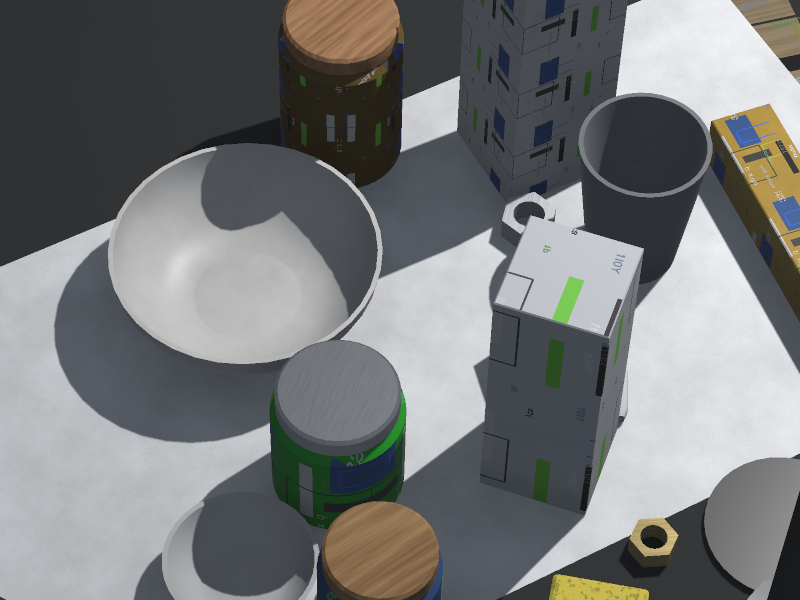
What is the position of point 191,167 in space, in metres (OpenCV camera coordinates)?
(-0.133, -0.085, 1.759)

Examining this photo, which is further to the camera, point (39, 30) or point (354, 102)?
point (39, 30)

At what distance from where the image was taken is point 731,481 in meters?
1.68

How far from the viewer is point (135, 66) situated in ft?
6.12

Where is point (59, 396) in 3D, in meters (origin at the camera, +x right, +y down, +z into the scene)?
(-0.212, 0.060, 1.708)

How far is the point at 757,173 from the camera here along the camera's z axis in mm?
1770

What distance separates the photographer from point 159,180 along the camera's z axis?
1748 mm

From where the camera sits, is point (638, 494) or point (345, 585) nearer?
point (345, 585)

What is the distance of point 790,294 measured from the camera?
1.75 metres

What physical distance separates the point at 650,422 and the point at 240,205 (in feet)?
0.99

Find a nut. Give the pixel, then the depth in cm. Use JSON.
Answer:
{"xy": [523, 210], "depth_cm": 178.9}

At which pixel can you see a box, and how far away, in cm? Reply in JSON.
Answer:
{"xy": [558, 363], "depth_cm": 154.6}

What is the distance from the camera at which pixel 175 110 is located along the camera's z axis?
184.3cm

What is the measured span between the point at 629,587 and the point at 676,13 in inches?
18.70

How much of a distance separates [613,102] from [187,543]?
1.252ft

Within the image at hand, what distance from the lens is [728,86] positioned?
6.111ft

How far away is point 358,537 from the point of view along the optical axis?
1540 millimetres

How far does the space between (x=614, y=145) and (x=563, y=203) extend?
75mm

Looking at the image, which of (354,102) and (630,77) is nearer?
(354,102)
